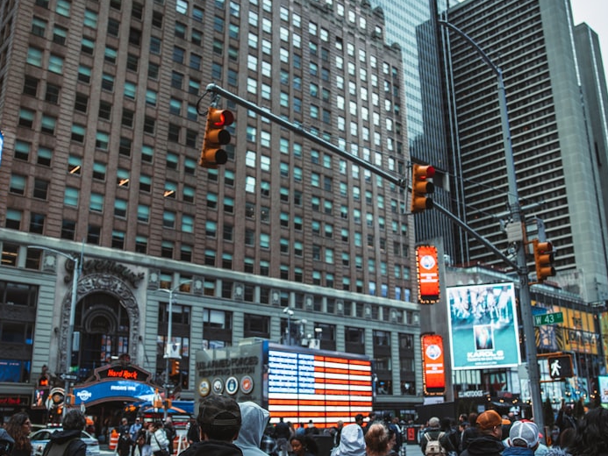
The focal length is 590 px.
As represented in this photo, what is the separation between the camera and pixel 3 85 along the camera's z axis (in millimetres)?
52075

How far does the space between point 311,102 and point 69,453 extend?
2782 inches

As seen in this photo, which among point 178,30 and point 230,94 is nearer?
point 230,94

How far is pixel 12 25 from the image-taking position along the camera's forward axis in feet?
175

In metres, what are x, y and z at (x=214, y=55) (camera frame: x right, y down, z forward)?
(-9.93, -19.17, 66.87)

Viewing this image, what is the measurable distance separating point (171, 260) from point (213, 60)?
24003mm

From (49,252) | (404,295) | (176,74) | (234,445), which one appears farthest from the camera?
(404,295)

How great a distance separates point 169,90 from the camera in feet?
201

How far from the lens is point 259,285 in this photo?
6249 centimetres

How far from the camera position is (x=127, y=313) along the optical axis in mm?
51818

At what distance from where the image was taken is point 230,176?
64.3 m

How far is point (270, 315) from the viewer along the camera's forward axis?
204 feet

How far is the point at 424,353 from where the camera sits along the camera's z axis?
5929 cm

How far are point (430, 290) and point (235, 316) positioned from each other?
27772 millimetres

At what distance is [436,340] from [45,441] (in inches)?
1687

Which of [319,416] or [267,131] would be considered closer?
[319,416]

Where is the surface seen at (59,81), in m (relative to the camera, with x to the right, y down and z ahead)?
(-21.72, -13.03, 53.65)

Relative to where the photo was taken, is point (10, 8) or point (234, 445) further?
point (10, 8)

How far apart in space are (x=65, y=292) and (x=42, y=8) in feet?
85.4

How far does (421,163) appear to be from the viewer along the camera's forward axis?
15.6 m

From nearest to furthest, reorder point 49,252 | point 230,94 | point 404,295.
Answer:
point 230,94 → point 49,252 → point 404,295

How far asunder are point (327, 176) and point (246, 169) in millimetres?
12605

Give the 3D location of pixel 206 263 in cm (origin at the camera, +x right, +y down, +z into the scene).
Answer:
(-975, 359, 5967)
